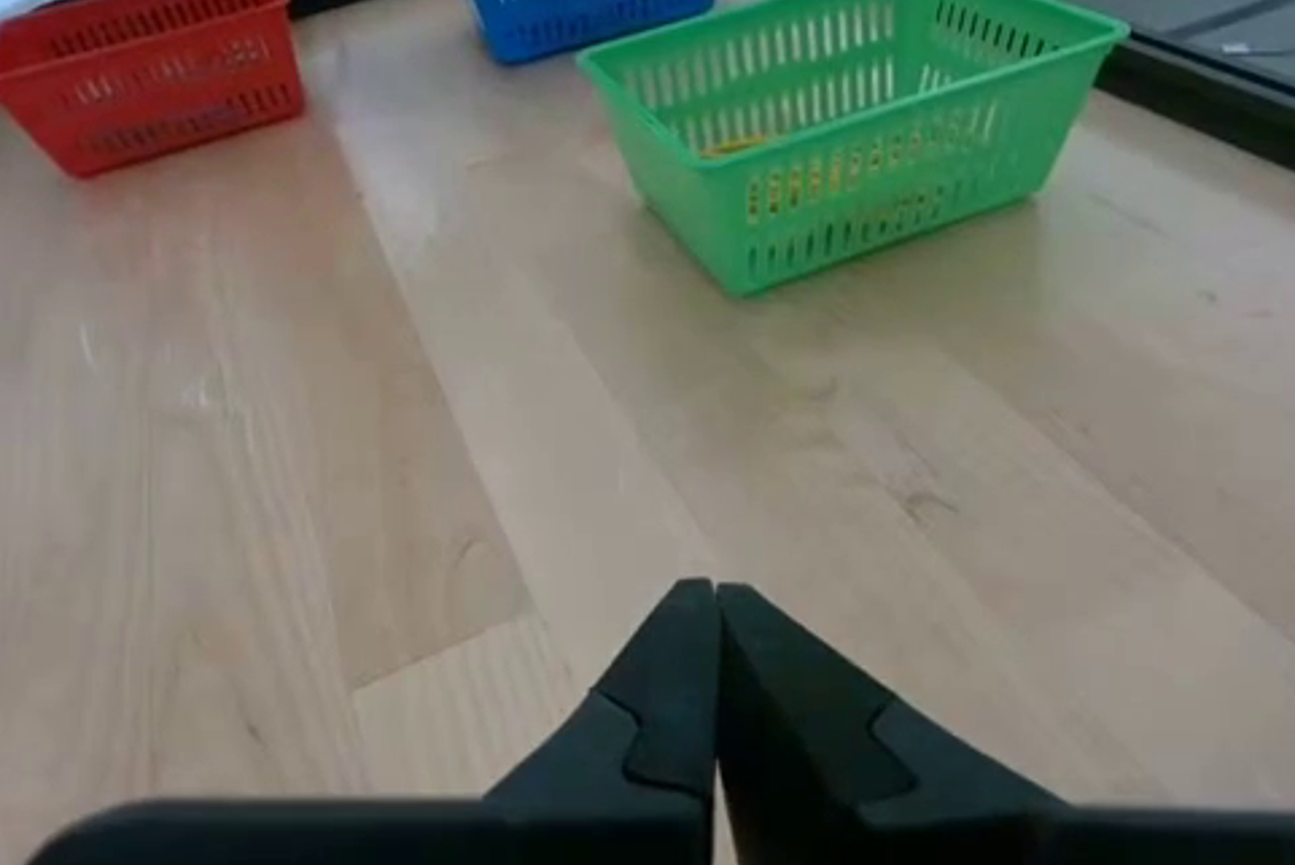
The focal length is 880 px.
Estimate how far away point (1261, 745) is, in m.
0.167
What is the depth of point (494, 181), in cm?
38.0
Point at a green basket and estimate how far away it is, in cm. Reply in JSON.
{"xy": [792, 138], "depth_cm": 24.6}
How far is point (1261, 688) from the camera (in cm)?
17.5
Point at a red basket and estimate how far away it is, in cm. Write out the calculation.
Position in the image: (141, 71)
Edge pixels: (5, 107), (290, 36)
Span in the image = √((290 - 5)² + (107 - 36)²) = 294 px
Physical span ≈ 13.6 cm
Depth = focal length × physical span / span in the image = 880 × 13.6 / 294 = 40.7 cm
